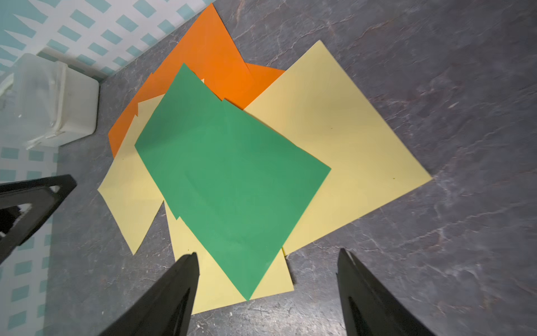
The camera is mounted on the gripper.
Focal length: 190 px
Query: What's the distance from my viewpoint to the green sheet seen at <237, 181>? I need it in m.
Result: 0.270 metres
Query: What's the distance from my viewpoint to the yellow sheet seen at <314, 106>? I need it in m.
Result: 0.233 metres
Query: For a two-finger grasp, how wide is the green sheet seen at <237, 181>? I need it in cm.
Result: 19.2 centimetres
